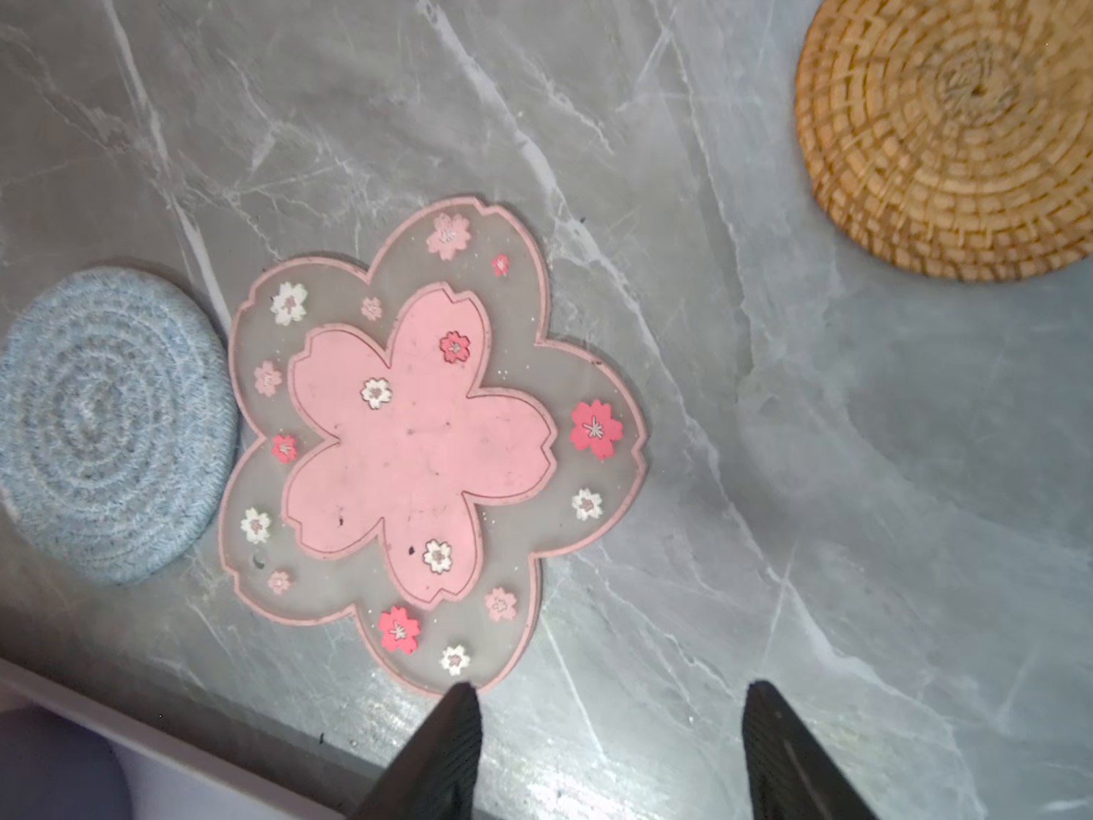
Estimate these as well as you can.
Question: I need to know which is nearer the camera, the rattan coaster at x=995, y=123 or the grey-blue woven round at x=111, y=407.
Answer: It's the rattan coaster.

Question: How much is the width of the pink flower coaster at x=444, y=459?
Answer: 0.147 meters wide.

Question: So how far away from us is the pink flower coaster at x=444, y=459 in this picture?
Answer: I'd estimate 0.168 meters.

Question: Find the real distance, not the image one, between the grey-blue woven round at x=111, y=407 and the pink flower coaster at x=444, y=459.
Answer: About 0.131 meters apart.

